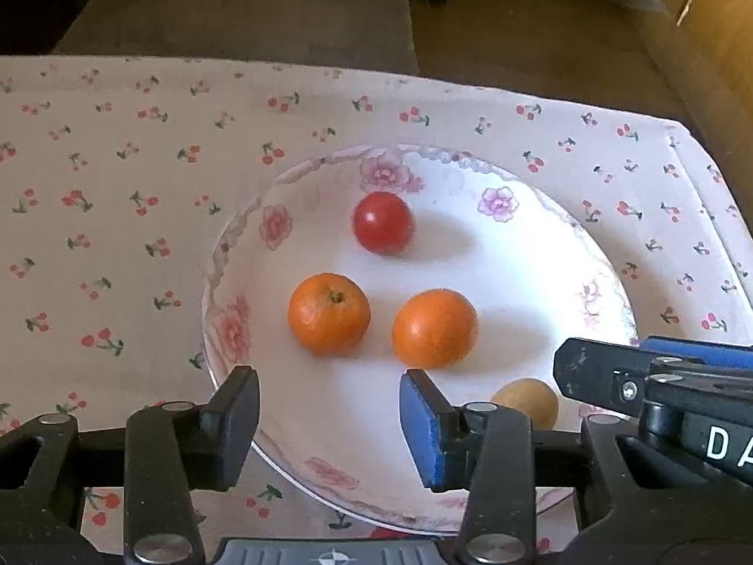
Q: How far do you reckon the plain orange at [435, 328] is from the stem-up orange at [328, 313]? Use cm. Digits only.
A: 4.2
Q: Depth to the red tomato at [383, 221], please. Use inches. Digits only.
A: 9.9
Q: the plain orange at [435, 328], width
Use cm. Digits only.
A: 3.4
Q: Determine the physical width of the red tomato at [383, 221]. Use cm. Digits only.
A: 2.9
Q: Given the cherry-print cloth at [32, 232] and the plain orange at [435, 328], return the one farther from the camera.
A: cherry-print cloth
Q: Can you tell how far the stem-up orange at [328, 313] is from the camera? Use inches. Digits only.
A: 8.6
